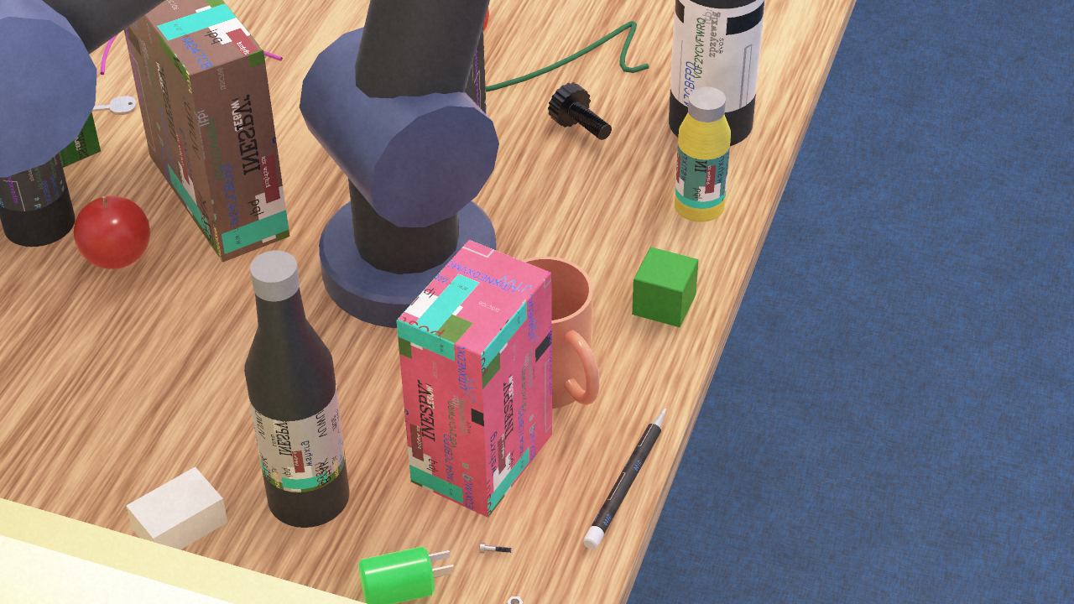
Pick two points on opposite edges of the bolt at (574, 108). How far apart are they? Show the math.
Real size ≈ 6.2 cm
Endpoints: (555, 94), (608, 134)
Size in the image = √((608 − 555)² + (134 − 94)²) = 66 px
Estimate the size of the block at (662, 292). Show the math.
Real size ≈ 5.6 cm
Endpoints: (655, 320), (674, 252)
Size in the image = √((674 − 655)² + (320 − 252)²) = 71 px
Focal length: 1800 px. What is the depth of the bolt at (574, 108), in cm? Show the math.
Distance from the camera = focal length × real size ÷ size in the image = 1800 × 6.2 ÷ 66 = 169.1 cm
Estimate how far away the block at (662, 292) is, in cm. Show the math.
Distance from the camera = focal length × real size ÷ size in the image = 1800 × 5.6 ÷ 71 = 142.0 cm
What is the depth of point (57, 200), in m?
1.50
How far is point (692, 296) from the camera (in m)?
1.46
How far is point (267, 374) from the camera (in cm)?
119.9
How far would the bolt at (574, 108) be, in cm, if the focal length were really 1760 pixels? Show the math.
Distance from the camera = focal length × real size ÷ size in the image = 1760 × 6.2 ÷ 66 = 165.3 cm
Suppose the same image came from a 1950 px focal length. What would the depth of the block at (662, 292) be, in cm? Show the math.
Distance from the camera = focal length × real size ÷ size in the image = 1950 × 5.6 ÷ 71 = 153.8 cm
